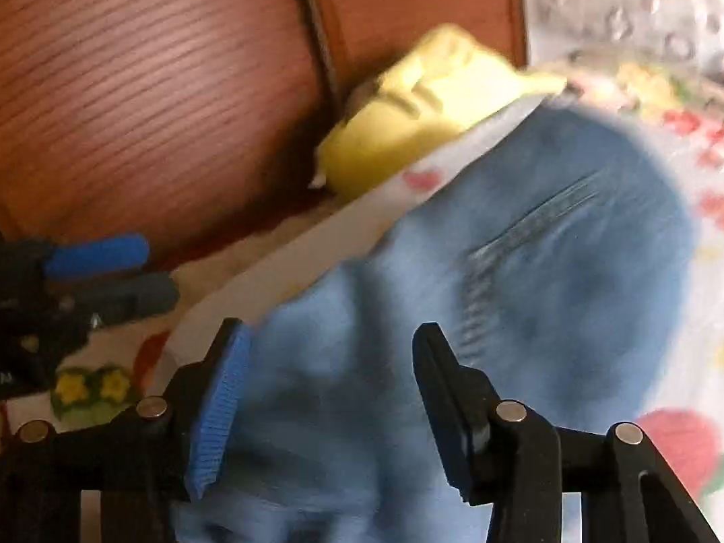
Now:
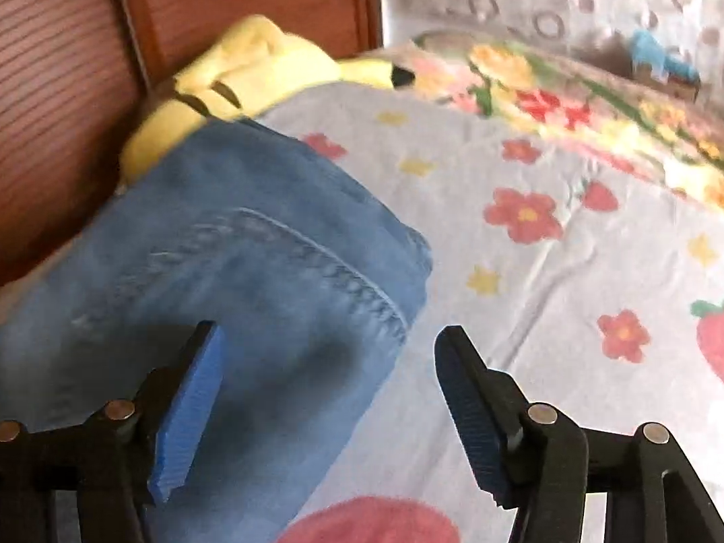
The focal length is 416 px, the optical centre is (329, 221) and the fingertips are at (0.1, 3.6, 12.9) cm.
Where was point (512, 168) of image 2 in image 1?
[707, 172]
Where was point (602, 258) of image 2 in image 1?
out of view
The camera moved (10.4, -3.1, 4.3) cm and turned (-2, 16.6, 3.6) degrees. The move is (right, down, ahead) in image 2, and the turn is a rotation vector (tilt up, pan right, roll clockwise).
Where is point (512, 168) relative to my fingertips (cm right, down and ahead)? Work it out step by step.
Same point in image 1: (707, 172)
Lens distortion: too large to triangulate
Depth by eye ≈ 27.4 cm
Right of the camera ≈ 13.0 cm
Down from the camera ≈ -3.8 cm
From the fingertips = (right, down, depth) - fingertips = (13.0, -3.8, 27.4) - (0.1, 3.6, 12.9) = (12.9, -7.4, 14.5) cm
Is that point where the fingertips would close? no
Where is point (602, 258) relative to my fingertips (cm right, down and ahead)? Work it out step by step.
Same point in image 1: out of view, so can't triangulate
Depth by eye ≈ 20.7 cm
Right of the camera ≈ 16.2 cm
Down from the camera ≈ 2.2 cm
From the fingertips = (right, down, depth) - fingertips = (16.2, 2.2, 20.7) - (0.1, 3.6, 12.9) = (16.1, -1.4, 7.8) cm
Is that point where the fingertips would close? no
